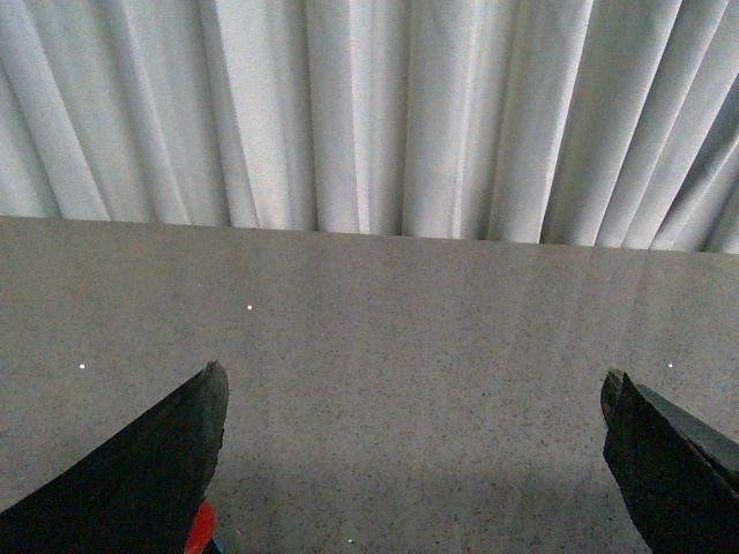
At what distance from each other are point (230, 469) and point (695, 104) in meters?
0.634

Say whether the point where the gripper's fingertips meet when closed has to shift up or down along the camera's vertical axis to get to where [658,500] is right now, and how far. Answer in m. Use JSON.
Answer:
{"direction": "down", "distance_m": 0.017}

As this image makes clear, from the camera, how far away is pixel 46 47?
58.4 centimetres

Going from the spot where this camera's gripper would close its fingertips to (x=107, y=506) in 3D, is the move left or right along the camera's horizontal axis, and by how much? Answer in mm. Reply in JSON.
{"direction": "left", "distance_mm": 45}

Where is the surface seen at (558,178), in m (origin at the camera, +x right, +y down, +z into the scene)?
(0.274, -0.153, 0.664)

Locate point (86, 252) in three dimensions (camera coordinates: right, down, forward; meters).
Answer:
(-0.405, -0.045, 0.655)

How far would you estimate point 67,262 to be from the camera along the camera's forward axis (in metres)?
0.628

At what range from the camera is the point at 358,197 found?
0.673 m

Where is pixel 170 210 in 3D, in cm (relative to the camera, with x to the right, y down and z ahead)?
(-30.4, -11.2, 70.3)

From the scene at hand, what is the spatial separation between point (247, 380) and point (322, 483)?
13.5 cm

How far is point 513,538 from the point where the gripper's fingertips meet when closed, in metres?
0.264

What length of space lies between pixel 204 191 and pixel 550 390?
0.552 meters

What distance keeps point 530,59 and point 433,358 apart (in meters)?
0.380

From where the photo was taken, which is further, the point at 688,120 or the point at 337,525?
the point at 688,120

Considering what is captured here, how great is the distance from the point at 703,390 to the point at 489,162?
0.388 meters

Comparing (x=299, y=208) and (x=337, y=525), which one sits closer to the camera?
(x=337, y=525)

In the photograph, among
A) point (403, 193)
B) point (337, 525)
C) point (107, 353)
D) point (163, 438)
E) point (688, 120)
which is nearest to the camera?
point (163, 438)

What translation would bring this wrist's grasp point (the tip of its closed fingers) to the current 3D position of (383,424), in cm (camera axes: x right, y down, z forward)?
(0.4, 9.6, 28.5)

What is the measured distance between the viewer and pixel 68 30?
1.889 feet

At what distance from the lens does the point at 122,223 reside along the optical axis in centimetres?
74.6

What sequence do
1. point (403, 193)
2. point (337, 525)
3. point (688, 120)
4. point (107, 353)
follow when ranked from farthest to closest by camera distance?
point (403, 193)
point (688, 120)
point (107, 353)
point (337, 525)

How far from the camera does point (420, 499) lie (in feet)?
1.071

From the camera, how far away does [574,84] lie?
0.582m

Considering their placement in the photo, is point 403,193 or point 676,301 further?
point 403,193

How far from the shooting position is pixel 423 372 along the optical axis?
44.4cm

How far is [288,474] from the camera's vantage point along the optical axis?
1.125ft

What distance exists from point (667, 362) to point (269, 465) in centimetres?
40.1
